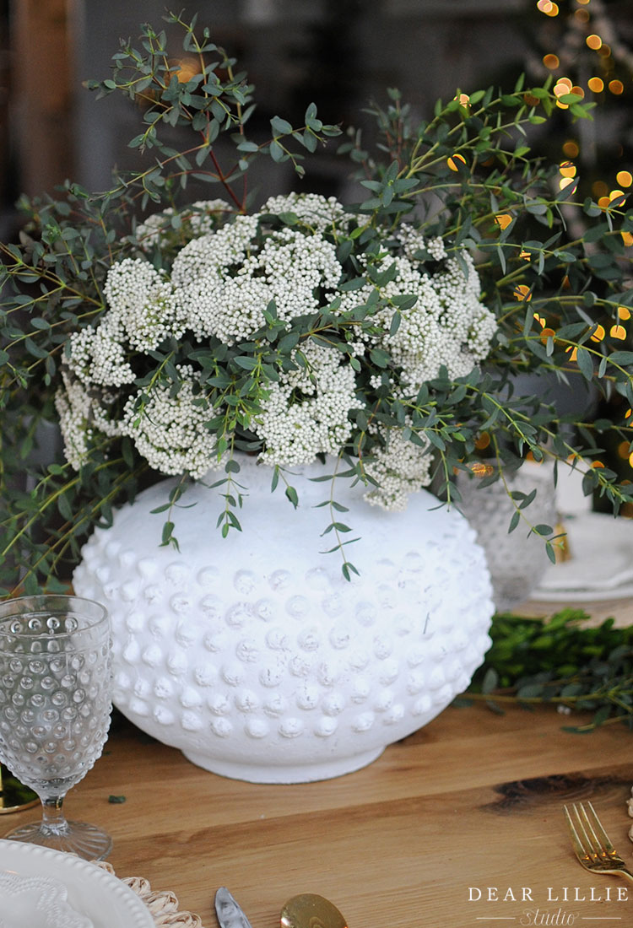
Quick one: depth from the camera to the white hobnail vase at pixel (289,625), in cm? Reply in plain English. 102.3 cm, roughly.
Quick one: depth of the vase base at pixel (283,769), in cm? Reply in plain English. 110.0 cm, roughly.
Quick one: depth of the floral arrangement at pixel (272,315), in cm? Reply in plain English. 97.1 cm, roughly.
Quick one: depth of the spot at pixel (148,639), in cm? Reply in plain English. 104.3 cm, roughly.
